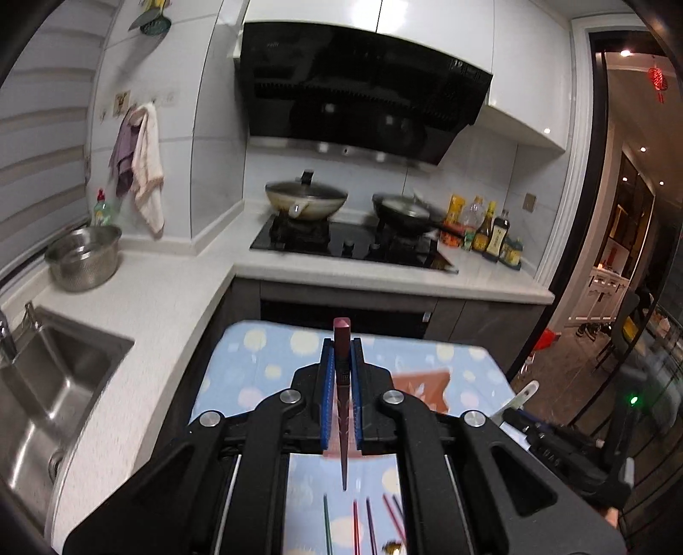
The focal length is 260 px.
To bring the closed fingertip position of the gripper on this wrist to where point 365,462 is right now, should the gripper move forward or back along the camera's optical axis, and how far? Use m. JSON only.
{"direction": "forward", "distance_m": 0.206}

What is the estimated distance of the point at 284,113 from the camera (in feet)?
2.971

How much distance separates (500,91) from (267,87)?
0.881m

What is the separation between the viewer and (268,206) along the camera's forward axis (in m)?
1.224

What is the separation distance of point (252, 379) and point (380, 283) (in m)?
0.481

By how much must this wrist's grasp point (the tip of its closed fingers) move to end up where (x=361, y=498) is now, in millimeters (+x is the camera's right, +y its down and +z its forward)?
(28, 285, 149)

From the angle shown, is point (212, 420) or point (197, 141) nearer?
point (212, 420)

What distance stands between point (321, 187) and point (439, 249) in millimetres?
598

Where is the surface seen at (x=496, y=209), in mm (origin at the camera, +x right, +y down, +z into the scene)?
(848, -369, 1233)

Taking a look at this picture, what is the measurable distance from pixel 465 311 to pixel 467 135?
36.09 inches

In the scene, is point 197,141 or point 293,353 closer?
point 293,353

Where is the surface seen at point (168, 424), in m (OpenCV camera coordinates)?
(-0.309, 0.262, 0.336)

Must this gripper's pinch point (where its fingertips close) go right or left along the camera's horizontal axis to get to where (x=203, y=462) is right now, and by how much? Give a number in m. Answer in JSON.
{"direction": "left", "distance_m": 0.035}

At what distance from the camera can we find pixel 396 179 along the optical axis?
121.5cm

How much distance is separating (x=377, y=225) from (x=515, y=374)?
1150 mm

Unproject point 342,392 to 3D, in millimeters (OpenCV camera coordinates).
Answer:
(0, 55, 118)

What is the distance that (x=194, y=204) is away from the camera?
0.663 meters

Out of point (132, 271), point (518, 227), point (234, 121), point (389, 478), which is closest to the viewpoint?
point (389, 478)

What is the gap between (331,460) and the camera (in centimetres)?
33.3

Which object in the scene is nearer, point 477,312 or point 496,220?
point 477,312

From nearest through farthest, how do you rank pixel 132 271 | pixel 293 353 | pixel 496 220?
pixel 293 353
pixel 132 271
pixel 496 220

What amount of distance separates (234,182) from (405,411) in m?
1.153

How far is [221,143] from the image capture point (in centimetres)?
76.6

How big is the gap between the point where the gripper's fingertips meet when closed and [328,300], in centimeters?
68.9

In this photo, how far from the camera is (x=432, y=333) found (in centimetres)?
93.1

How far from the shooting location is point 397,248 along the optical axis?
3.342 feet

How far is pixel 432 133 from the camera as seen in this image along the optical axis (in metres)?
0.964
